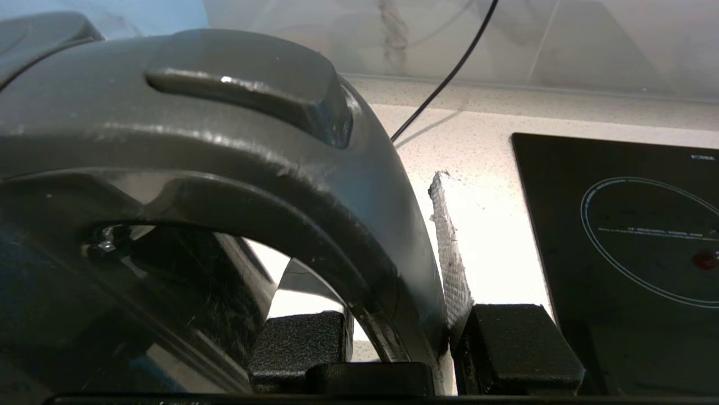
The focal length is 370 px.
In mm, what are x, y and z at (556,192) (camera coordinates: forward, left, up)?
(497, -268, 20)

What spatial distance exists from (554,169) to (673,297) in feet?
0.696

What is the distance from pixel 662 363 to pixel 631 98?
0.392 m

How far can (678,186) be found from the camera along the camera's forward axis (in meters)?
0.498

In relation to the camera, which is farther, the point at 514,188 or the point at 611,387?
the point at 514,188

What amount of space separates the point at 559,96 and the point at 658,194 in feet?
0.633

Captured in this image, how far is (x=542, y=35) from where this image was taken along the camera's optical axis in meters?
0.494

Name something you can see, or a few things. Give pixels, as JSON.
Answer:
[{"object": "grey lid", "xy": [241, 84]}]

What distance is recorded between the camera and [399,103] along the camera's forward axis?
1.904 ft

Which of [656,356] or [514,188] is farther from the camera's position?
[514,188]

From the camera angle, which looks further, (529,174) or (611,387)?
(529,174)

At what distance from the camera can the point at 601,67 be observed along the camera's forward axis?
519 millimetres

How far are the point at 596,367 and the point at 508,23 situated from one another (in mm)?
425

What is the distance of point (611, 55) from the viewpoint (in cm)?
50.7

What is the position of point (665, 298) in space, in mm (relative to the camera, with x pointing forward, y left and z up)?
(392, -331, -99)

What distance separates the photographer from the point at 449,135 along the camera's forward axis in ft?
1.894

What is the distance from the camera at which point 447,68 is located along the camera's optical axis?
0.536 m

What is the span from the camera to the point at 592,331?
0.370 m
